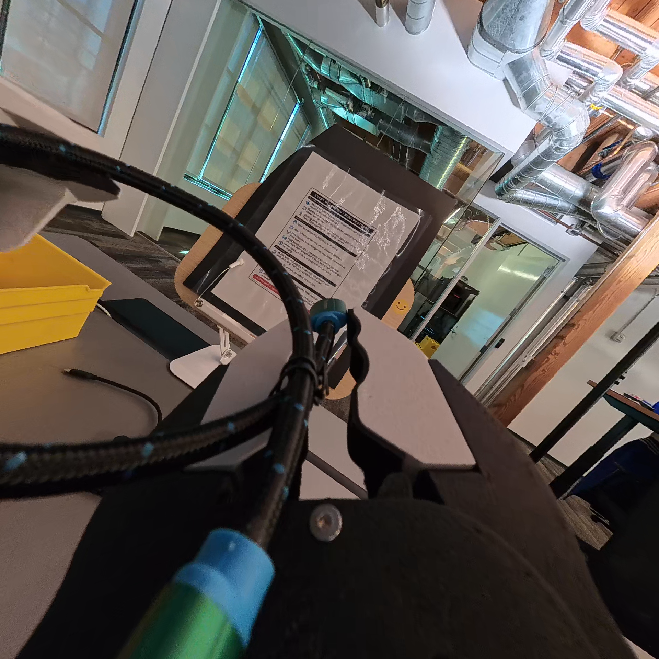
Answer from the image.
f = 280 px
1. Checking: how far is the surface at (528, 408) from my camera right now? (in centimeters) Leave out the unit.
434.9
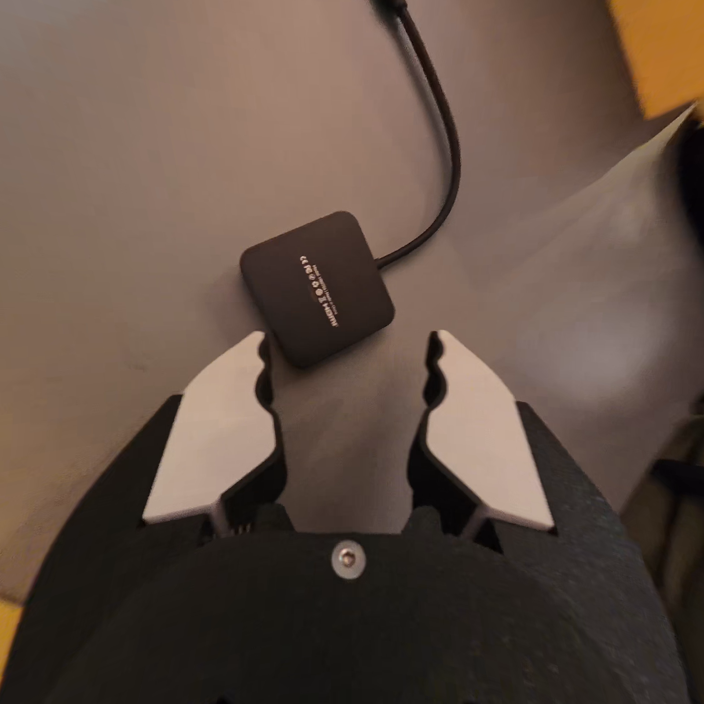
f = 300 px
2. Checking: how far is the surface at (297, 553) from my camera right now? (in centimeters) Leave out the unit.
5.0
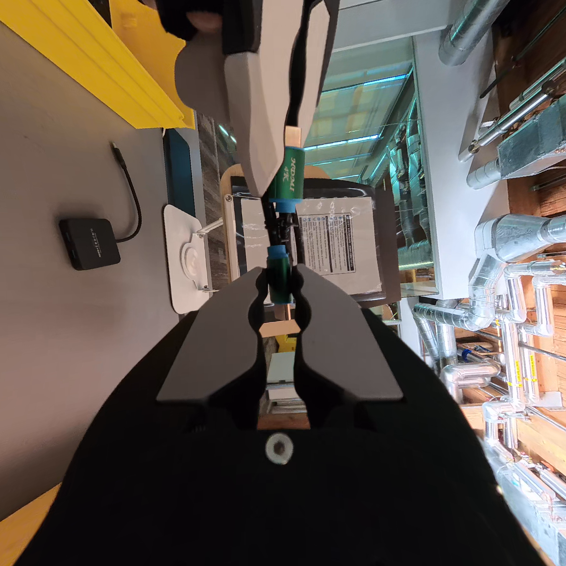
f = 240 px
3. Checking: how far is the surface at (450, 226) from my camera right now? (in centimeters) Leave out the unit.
259.6
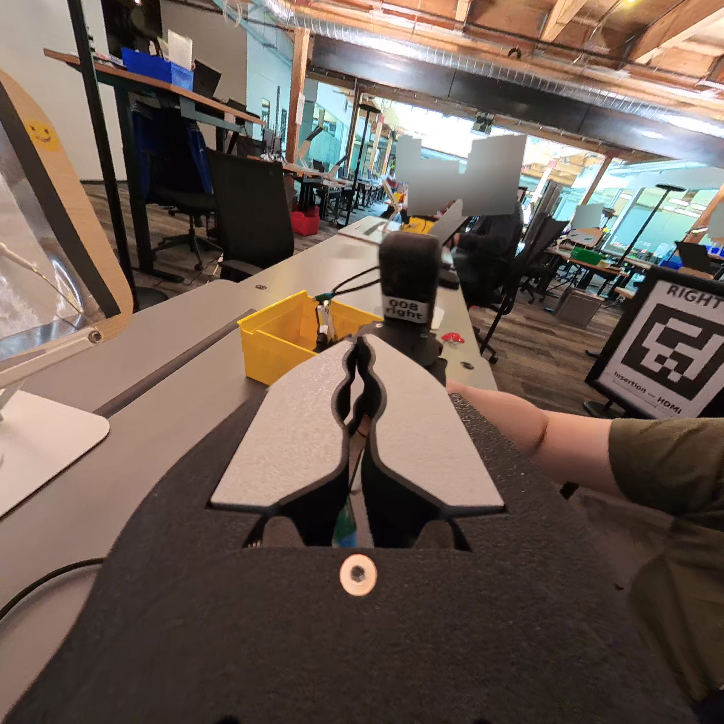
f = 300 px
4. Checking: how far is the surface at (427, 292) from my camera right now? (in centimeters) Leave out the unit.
23.0
